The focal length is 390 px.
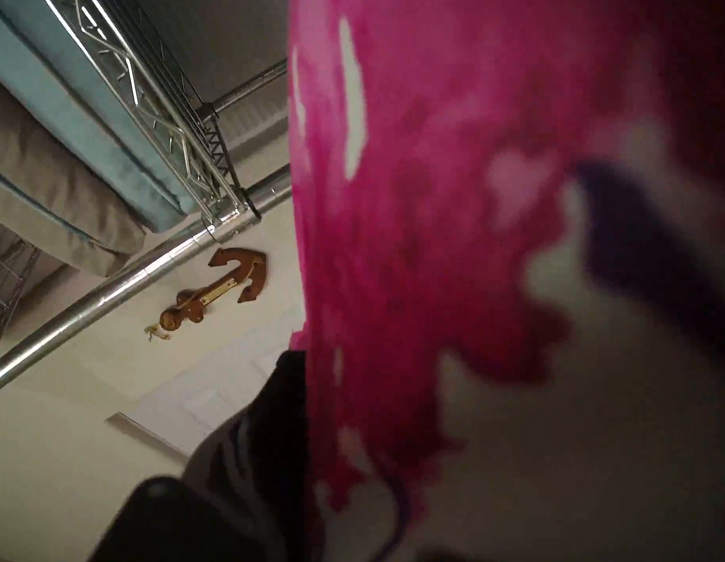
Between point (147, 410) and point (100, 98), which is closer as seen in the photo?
point (100, 98)

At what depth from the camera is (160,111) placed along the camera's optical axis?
24.9cm

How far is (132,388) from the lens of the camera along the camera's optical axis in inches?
37.98

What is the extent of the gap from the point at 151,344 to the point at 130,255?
25.13 inches

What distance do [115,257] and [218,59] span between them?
0.494 metres

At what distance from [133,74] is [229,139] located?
0.550m

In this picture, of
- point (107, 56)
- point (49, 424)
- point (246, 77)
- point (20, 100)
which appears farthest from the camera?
point (49, 424)

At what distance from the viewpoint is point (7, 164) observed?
9.90 inches

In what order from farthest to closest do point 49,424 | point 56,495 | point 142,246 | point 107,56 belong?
point 56,495 > point 49,424 > point 142,246 > point 107,56

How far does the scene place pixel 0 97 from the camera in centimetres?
23.5

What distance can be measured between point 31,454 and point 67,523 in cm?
49.6

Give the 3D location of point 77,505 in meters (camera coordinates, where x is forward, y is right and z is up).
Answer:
(1.143, -1.048, -0.831)

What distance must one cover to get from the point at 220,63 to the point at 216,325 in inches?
23.76

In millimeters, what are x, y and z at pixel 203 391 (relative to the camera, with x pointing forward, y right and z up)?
(1112, -486, -339)

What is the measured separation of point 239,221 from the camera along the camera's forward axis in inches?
12.14

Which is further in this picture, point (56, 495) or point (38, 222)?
point (56, 495)

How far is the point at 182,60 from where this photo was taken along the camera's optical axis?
0.642 m

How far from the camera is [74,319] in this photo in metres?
0.301

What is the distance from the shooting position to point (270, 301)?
0.990 meters

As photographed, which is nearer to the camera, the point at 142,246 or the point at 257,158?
the point at 142,246

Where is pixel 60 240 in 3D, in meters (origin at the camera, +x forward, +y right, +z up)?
(0.315, -0.280, 0.042)

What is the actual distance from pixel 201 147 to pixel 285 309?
0.786m

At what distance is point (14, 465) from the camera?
3.079ft
